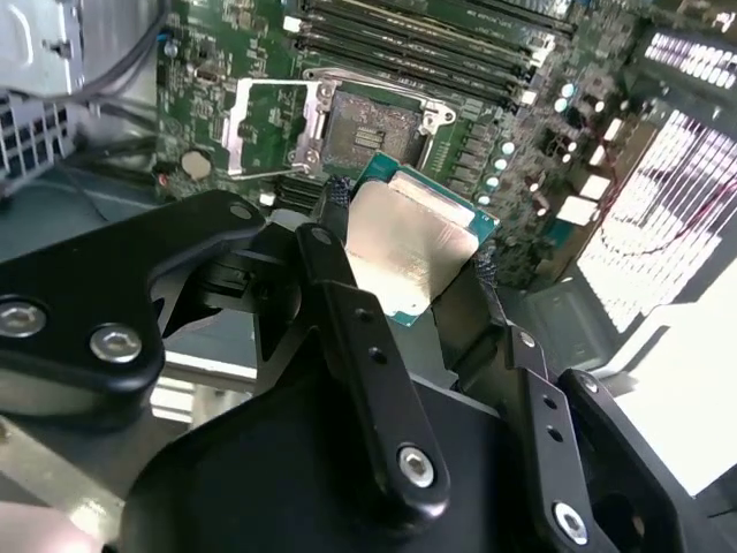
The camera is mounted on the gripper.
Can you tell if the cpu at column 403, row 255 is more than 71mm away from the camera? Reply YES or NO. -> YES
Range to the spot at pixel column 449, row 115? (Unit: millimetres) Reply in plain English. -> The camera sees the spot at pixel column 449, row 115 at a depth of 302mm.
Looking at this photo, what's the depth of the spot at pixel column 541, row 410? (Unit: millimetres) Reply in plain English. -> The range from the camera to the spot at pixel column 541, row 410 is 88mm.
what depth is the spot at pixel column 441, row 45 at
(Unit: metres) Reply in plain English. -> The spot at pixel column 441, row 45 lies at roughly 0.278m from the camera.
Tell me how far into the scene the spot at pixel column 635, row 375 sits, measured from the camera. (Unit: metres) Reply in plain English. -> The camera sees the spot at pixel column 635, row 375 at a depth of 0.248m.
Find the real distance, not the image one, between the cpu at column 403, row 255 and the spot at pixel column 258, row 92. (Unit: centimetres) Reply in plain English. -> A string stretched from the cpu at column 403, row 255 to the spot at pixel column 258, row 92 would measure 20.4cm.
